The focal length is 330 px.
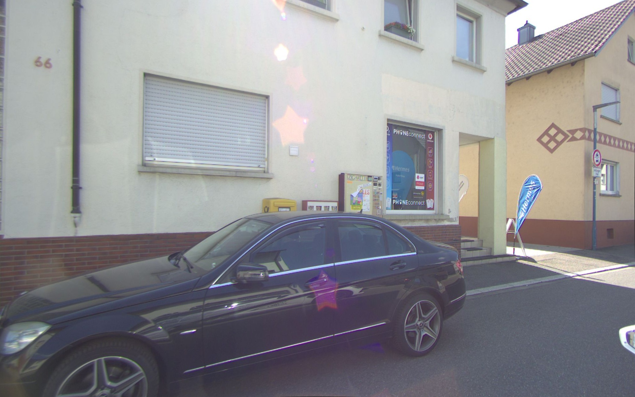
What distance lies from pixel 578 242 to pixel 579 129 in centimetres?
382

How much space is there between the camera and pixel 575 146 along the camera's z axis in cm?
1163

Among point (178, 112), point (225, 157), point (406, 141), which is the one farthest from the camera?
point (406, 141)

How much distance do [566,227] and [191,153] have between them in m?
13.0

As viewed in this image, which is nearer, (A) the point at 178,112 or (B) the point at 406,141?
(A) the point at 178,112

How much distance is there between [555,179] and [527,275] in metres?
7.02

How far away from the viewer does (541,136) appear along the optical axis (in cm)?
1257

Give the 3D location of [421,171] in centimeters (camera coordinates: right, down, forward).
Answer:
(273, -76, 873)

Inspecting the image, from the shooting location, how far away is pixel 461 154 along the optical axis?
15.5 m

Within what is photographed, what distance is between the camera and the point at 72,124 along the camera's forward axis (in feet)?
14.5

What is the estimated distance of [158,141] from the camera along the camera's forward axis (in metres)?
5.02

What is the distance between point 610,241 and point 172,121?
1600 centimetres

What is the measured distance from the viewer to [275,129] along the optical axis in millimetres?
5879

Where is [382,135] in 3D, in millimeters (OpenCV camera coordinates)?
(1358, -1365, 7076)

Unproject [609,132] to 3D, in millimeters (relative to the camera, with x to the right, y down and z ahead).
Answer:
(11518, -2608, 12957)

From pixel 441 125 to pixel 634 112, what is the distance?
41.9ft

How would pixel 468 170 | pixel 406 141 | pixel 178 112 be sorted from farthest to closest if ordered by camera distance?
1. pixel 468 170
2. pixel 406 141
3. pixel 178 112

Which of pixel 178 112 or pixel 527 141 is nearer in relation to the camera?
pixel 178 112

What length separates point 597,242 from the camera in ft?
40.5

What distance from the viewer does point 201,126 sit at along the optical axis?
532 cm

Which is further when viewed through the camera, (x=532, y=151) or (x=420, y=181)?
(x=532, y=151)

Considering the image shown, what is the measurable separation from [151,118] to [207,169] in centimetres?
108

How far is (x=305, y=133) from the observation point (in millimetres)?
6128
